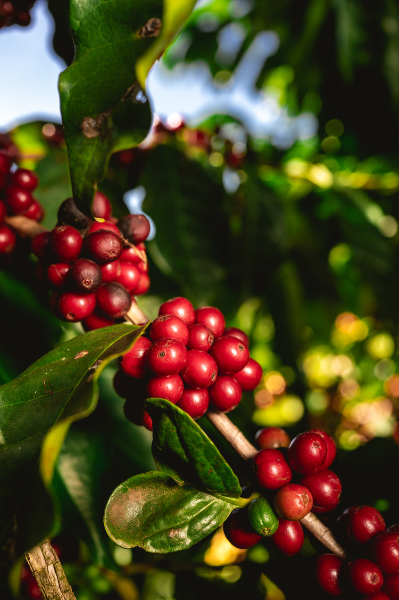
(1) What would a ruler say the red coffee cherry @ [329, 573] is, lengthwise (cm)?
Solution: 1.5 centimetres.
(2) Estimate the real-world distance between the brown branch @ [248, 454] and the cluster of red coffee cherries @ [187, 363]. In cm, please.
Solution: 4.5 centimetres.
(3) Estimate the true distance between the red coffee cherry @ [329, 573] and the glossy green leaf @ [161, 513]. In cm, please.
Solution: 6.3 centimetres.
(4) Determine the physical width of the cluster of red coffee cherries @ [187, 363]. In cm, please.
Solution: 5.1 centimetres.
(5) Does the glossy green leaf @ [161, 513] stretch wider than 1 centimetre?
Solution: Yes.
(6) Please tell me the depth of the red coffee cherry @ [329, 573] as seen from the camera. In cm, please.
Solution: 18.9 centimetres.
